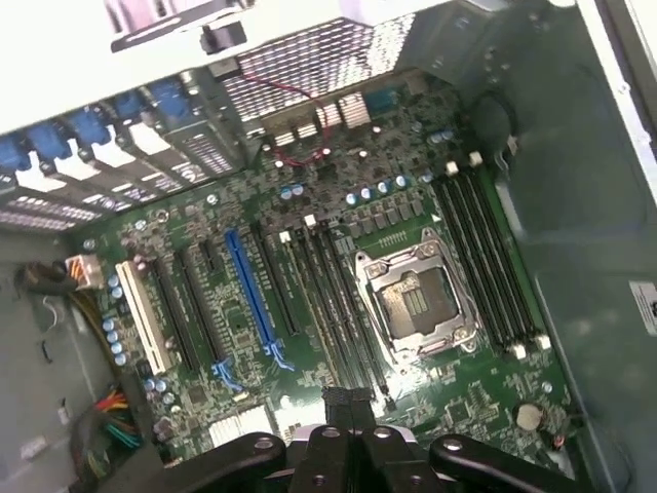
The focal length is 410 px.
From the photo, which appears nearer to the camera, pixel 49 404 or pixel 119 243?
pixel 49 404

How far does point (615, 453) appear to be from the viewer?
0.291m

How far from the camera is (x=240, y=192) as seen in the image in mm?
316

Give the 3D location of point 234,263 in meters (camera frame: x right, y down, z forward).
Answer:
(-0.071, 0.009, 0.311)

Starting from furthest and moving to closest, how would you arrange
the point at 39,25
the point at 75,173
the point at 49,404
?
1. the point at 39,25
2. the point at 49,404
3. the point at 75,173

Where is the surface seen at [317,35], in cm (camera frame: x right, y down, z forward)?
(-0.5, -11.1, 20.6)

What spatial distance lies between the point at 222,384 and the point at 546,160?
276 mm

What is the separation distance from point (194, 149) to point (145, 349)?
16.5 cm

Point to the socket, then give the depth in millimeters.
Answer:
(415, 301), 315 millimeters

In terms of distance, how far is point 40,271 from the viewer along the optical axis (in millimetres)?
250

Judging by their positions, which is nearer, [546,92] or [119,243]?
[546,92]

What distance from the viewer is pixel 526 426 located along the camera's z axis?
1.023ft

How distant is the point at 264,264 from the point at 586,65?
227 mm

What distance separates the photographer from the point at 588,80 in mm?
190

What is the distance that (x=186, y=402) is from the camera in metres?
0.308

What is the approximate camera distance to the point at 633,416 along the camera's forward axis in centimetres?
25.5

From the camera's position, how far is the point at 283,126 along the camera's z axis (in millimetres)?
301

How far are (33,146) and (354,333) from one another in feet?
0.764
